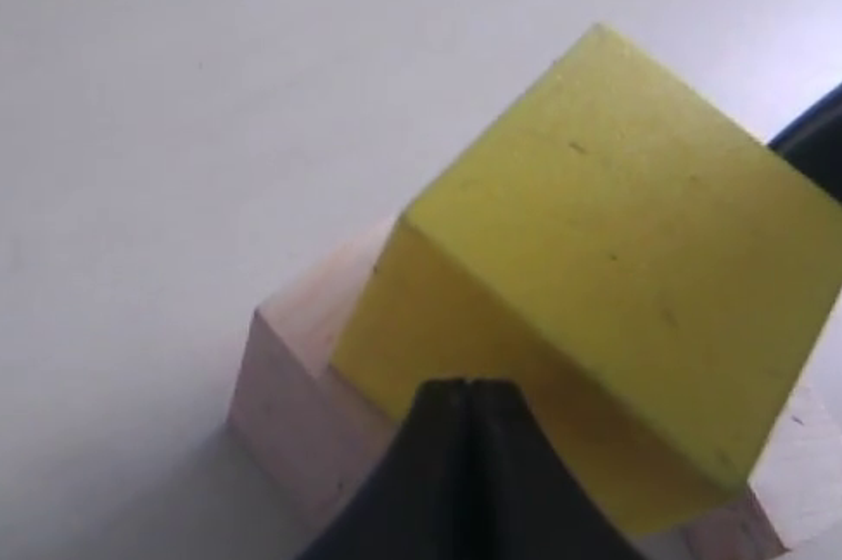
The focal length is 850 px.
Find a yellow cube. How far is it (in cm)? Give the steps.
Pixel: (618, 256)
Endpoints: (428, 186), (798, 371)
Size in the image = sqrt((798 - 428)^2 + (371 - 186)^2) = 414 px
Actual size ≈ 5.9 cm
Distance = focal length * actual size / size in the image = 850 * 5.9 / 414 = 12.1 cm
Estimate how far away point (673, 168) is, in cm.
13.5
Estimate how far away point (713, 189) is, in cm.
13.4
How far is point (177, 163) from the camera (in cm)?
26.7
